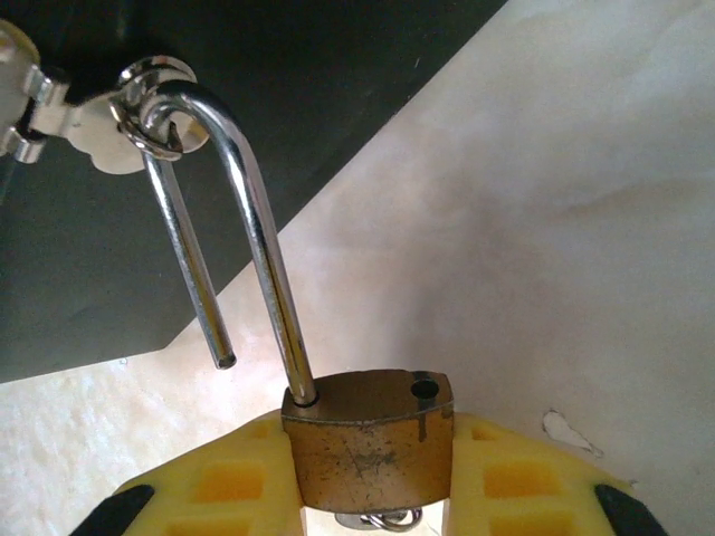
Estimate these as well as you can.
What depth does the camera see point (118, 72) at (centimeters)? 6.5
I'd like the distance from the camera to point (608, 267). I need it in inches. 3.2
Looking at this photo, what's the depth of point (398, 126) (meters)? 0.107
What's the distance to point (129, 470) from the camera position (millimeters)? 198
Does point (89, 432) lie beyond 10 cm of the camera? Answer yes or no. yes
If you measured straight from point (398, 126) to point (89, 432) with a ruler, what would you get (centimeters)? 21.7
